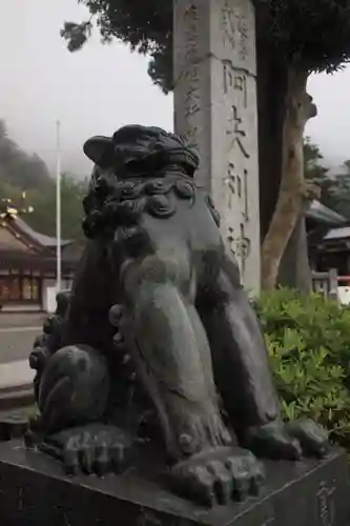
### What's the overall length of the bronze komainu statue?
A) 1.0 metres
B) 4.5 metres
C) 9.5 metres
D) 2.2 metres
A)

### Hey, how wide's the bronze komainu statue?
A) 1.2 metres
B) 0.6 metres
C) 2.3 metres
B)

